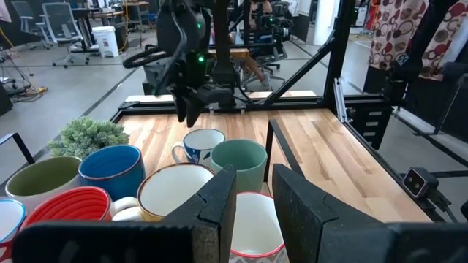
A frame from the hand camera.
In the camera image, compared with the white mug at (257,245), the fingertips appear higher.
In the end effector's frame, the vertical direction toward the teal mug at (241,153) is down.
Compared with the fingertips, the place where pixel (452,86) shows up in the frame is higher.
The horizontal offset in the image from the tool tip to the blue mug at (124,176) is 6.5in to the left.
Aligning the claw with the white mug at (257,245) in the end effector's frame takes 0.5in to the right and 5.8in down.
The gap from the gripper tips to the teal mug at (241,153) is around 11.8in.
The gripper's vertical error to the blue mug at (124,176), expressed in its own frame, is 4.5in down.
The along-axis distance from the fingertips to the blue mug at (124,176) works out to 7.6in.
